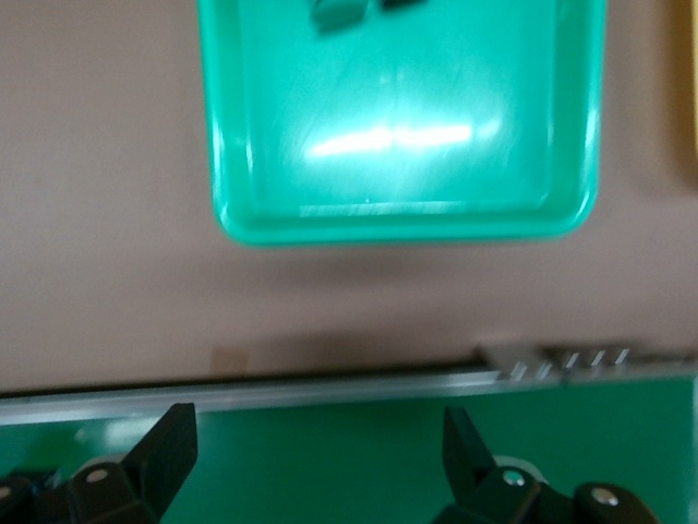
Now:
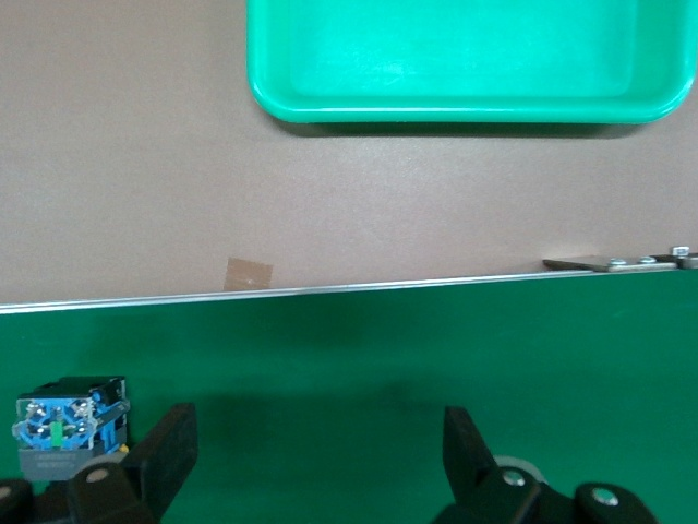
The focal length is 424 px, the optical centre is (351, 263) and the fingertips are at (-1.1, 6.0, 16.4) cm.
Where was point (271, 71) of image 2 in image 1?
[233, 200]
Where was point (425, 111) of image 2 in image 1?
[366, 234]
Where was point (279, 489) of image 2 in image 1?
out of view
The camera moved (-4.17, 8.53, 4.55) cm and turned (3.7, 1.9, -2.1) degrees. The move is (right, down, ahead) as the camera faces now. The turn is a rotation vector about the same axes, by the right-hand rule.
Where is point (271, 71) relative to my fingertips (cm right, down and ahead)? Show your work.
Match in image 1: (233, 200)
Lens distortion: small
Corrected for the turn = (233, 200) rotated by (-3.7, -1.9, 2.1) degrees = (221, 223)
Disparity in y = 223 − 71 = 152 px
Pixels from centre = 223 − 263 = -40 px
Depth = (focal length × move down − pixels from centre × move ahead) / disparity = (424 × 8.53 − (-40) × 4.55) / 152 = (3616.72 − (-182)) / 152 = 3798.72 / 152 = 25.0 cm
Right of the camera = (x − centre x) × depth / focal length = (271 − 351) × 25.0 / 424 = -4.7 cm
Down from the camera = (y − centre y) × depth / focal length = (71 − 263) × 25.0 / 424 = -11.3 cm
Offset = (right, down, depth) − fingertips = (-4.7, -11.3, 25.0) − (-1.1, 6.0, 16.4) = (-3.6, -17.3, 8.6) cm
Between the fingers? no
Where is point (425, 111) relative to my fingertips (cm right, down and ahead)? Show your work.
Match in image 1: (366, 234)
Lens distortion: small
Corrected for the turn = (366, 234) rotated by (-3.7, -1.9, 2.1) degrees = (352, 262)
Disparity in y = 262 − 111 = 151 px
Pixels from centre = 262 − 263 = -1 px
Depth = (focal length × move down − pixels from centre × move ahead) / disparity = (424 × 8.53 − (-1) × 4.55) / 151 = (3616.72 − (-4.55)) / 151 = 3621.27 / 151 = 24.0 cm
Right of the camera = (x − centre x) × depth / focal length = (425 − 351) × 24.0 / 424 = 4.2 cm
Down from the camera = (y − centre y) × depth / focal length = (111 − 263) × 24.0 / 424 = -8.6 cm
Offset = (right, down, depth) − fingertips = (4.2, -8.6, 24.0) − (-1.1, 6.0, 16.4) = (5.3, -14.6, 7.6) cm
Between the fingers? no
